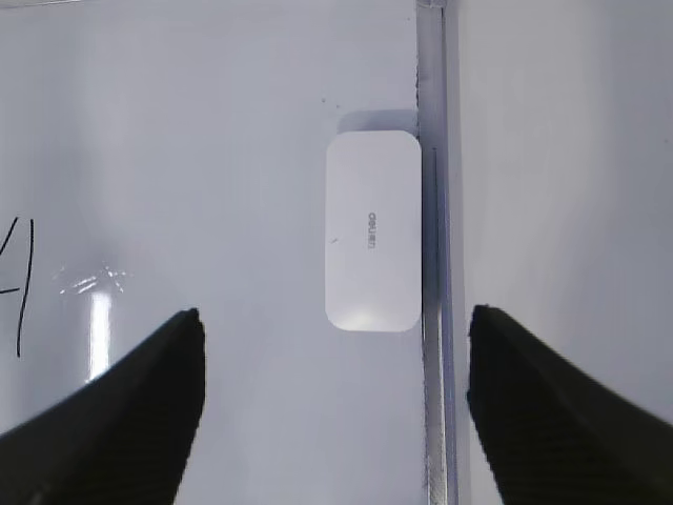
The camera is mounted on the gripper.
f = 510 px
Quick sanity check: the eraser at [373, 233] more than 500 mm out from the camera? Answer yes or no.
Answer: No.
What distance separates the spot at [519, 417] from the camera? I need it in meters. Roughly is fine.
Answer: 0.09 m.
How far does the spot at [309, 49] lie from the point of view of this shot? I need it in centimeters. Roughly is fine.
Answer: 37 cm.
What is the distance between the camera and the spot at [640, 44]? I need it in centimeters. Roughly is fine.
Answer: 35 cm.
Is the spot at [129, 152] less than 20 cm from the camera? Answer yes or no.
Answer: No.
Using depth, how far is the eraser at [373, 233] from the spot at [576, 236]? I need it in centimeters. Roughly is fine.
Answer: 14 cm.
